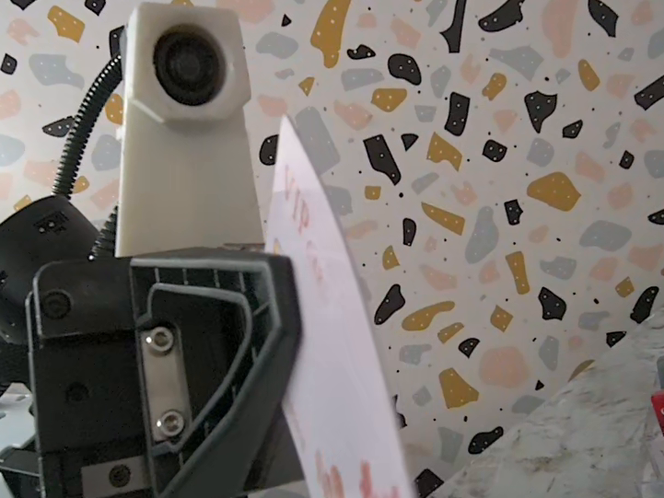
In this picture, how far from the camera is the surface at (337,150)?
approx. 72.5cm

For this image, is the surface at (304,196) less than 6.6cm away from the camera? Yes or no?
no

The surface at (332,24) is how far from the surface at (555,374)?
approx. 47.1cm

